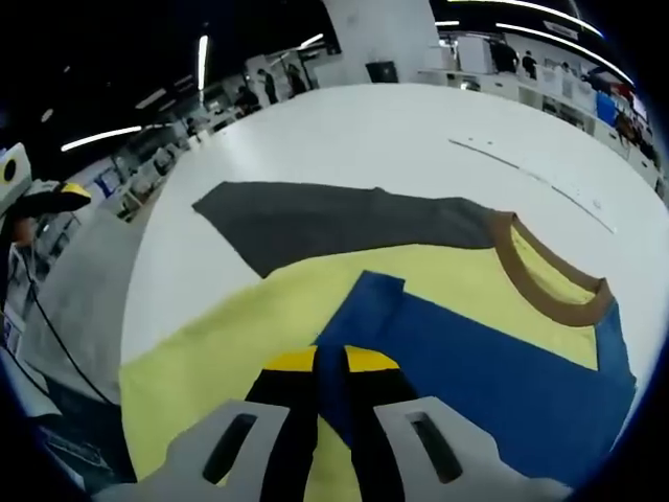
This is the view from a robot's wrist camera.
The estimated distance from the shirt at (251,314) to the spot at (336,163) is 24.0 cm.
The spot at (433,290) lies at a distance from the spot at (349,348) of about 6.9 cm.
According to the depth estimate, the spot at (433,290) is 13.6 cm from the camera.
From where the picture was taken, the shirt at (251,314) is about 16.1 cm away.
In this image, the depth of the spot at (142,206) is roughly 375.4 cm.
